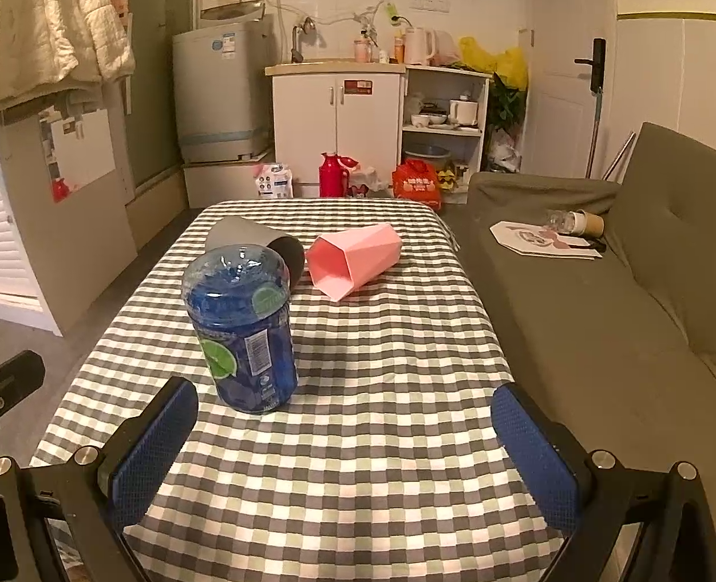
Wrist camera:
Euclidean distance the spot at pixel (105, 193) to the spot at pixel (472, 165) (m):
1.97
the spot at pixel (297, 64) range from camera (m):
1.59
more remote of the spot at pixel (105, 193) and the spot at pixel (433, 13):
spot at pixel (433, 13)
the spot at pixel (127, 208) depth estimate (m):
1.38
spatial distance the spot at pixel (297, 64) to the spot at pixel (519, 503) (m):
2.00
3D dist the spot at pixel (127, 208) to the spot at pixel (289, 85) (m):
1.06
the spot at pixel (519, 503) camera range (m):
0.18
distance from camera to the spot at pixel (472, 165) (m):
1.97
